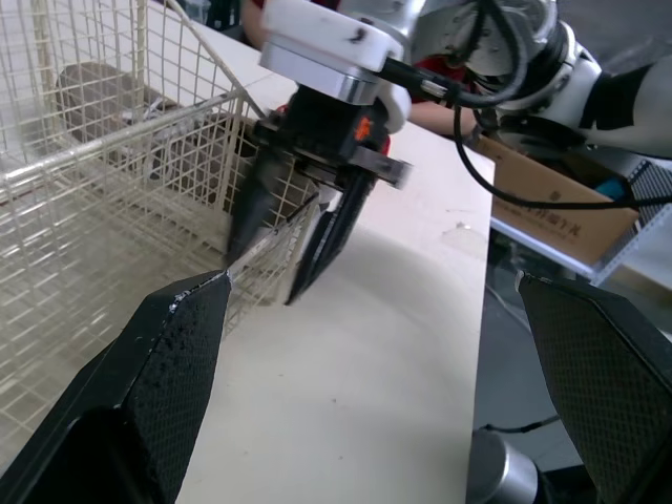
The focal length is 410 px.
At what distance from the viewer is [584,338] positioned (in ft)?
0.244

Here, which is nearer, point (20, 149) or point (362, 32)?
point (362, 32)

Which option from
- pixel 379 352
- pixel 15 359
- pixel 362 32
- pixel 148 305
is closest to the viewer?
pixel 148 305

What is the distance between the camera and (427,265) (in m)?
0.420

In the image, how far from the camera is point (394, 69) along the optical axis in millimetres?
171

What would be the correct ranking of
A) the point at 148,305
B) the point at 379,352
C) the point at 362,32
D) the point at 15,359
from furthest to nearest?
the point at 379,352 → the point at 15,359 → the point at 362,32 → the point at 148,305

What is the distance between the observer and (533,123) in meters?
0.321

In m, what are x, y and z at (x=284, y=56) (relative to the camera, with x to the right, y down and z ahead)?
(-0.022, -0.080, 0.167)

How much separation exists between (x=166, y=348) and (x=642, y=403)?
7.4 centimetres

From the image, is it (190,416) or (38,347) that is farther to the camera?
(38,347)

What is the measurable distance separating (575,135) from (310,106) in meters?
0.233

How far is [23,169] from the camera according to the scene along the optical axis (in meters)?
0.150

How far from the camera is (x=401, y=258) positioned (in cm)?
41.2

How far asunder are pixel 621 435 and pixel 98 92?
0.390 m

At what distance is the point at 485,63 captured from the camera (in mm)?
265

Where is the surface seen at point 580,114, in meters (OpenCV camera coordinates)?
(0.183, -0.104, 0.310)

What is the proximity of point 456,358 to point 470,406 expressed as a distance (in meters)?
0.043

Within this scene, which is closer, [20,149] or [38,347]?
[38,347]

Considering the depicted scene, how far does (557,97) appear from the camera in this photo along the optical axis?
1.002ft

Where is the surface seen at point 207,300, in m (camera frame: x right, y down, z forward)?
(-0.026, 0.010, 0.084)

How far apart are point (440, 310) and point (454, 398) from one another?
0.293 ft

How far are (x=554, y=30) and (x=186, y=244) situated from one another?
0.295 metres

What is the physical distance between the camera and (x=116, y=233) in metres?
0.305
